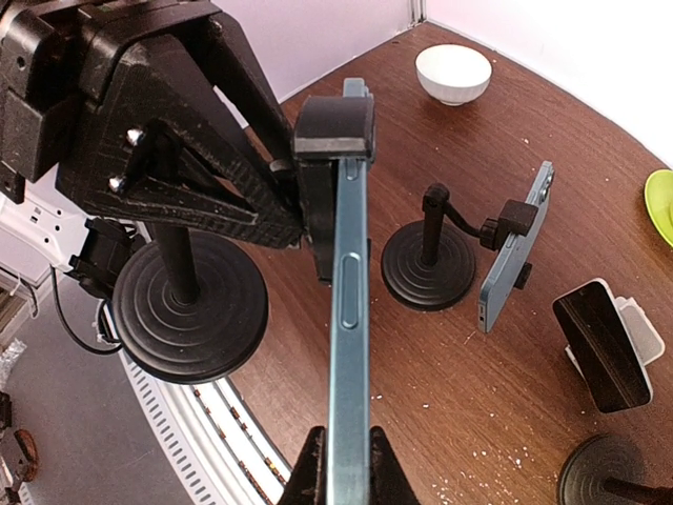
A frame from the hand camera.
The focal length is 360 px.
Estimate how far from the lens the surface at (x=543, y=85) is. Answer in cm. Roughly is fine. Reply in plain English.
From where the picture was taken, the surface at (x=543, y=85) is about 52 centimeters away.
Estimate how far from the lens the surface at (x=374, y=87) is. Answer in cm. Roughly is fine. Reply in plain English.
From where the picture was taken, the surface at (x=374, y=87) is about 58 centimeters away.
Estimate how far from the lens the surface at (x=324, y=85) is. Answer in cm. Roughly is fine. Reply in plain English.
From where the picture was taken, the surface at (x=324, y=85) is about 60 centimeters away.
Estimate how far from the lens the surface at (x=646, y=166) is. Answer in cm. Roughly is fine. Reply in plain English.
From where the picture was taken, the surface at (x=646, y=166) is about 42 centimeters away.
